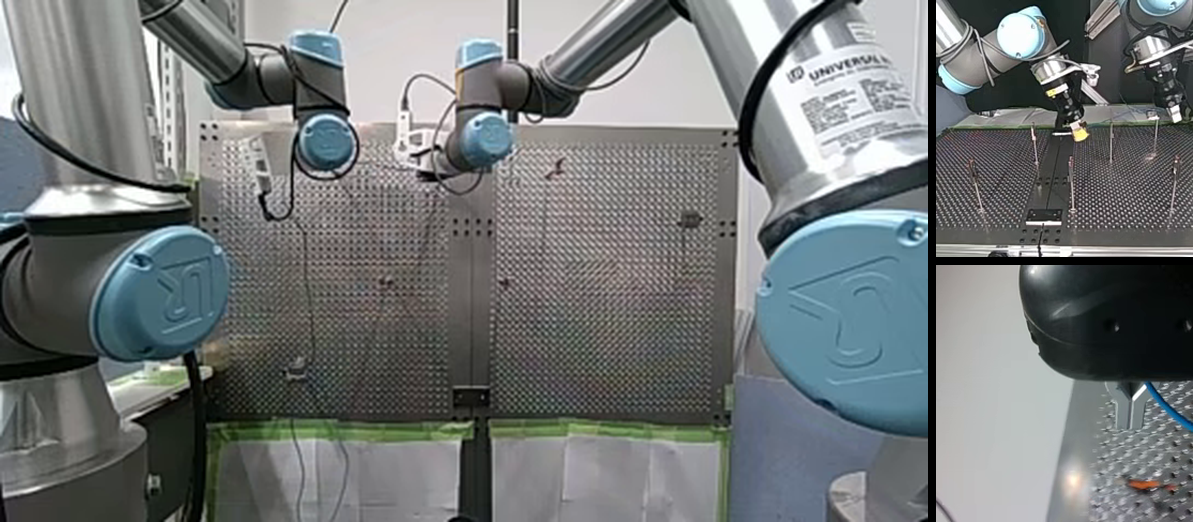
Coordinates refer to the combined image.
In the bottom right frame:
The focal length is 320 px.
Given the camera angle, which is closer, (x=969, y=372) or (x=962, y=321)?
(x=969, y=372)

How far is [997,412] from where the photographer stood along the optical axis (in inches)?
19.86

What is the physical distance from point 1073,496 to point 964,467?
170 mm

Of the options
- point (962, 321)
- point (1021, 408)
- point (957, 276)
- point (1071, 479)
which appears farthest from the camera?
point (957, 276)

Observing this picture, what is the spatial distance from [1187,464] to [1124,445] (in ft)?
0.27

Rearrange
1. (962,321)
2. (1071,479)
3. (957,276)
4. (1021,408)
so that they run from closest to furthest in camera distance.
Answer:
(1071,479)
(1021,408)
(962,321)
(957,276)

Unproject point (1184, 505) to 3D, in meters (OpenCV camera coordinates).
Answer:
(0.140, 0.131, 0.365)

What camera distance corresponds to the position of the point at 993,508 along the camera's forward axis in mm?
443

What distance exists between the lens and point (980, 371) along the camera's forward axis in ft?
1.79

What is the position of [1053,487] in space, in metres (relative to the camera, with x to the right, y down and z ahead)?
(-0.015, 0.122, 0.425)

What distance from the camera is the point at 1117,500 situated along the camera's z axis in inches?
15.44

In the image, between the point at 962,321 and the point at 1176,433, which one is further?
the point at 962,321

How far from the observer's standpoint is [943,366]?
573mm

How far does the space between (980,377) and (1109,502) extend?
11.29 inches

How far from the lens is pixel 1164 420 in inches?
16.24

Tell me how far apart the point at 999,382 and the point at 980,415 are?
5.9 centimetres

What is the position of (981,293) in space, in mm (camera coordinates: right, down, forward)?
(-148, -181, 621)

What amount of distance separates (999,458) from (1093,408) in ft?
0.49

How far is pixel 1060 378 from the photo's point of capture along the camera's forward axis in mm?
496

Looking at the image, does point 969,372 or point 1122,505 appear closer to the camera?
point 1122,505

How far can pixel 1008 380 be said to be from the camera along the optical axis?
0.52 metres

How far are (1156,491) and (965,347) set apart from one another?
15.31 inches

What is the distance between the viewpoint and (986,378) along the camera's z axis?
0.54 metres
